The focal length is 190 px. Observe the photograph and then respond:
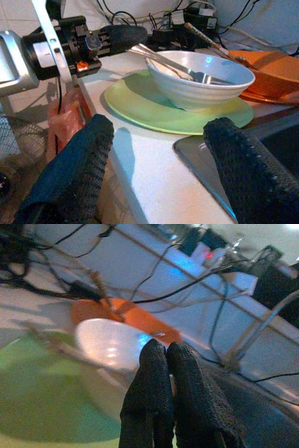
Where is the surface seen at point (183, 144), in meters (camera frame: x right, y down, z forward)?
(0.041, 0.041, 0.225)

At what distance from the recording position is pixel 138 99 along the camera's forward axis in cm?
30.0

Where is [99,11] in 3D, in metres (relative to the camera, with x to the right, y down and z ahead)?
(-0.182, -0.363, 0.681)

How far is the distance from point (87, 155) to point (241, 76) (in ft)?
0.90

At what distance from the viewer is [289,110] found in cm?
33.2

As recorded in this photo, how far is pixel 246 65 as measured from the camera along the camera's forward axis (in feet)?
1.10

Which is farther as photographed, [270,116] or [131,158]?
[270,116]

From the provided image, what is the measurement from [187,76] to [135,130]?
13.2 cm

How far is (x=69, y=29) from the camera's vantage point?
195mm

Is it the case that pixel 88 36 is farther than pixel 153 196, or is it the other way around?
pixel 88 36

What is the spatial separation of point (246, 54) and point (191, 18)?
0.31 meters

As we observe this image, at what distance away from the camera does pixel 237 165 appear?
7.2 centimetres

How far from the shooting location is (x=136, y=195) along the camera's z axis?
6.61 inches

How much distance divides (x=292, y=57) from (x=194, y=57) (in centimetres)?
24.2

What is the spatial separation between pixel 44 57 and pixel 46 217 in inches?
7.00

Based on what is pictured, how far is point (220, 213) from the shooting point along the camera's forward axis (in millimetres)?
157

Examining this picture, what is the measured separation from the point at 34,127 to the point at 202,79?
28.69 inches

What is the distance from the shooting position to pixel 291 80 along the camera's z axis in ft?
0.96

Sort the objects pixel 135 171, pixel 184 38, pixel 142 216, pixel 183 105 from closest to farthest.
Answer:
pixel 142 216 < pixel 135 171 < pixel 183 105 < pixel 184 38

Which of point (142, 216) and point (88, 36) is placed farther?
point (88, 36)

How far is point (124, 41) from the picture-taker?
22.7 cm

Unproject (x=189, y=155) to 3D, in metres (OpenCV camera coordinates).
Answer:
(0.045, 0.051, 0.212)

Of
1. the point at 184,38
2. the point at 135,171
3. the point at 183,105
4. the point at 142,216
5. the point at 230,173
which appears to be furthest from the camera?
the point at 184,38
